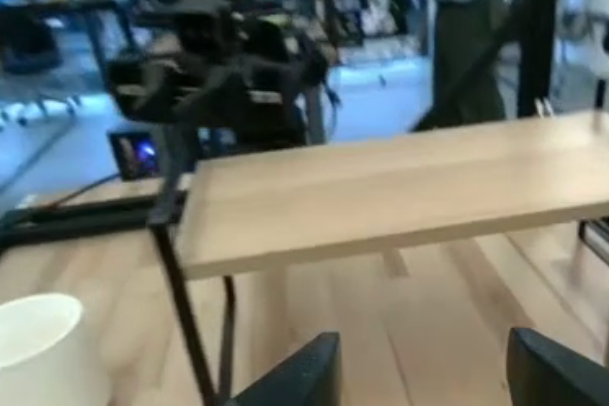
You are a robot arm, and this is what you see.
**Is the white mug at x=25, y=361 leftward or rightward of the gripper?**
left

**Would the white mug at x=25, y=361 remain out ahead of the end effector after it moves 30 centimetres forward?**
no

**As viewed from the wrist camera, by how much is the white mug at x=25, y=361 above or below the gripper's line, in centimetres?**
down 13 centimetres

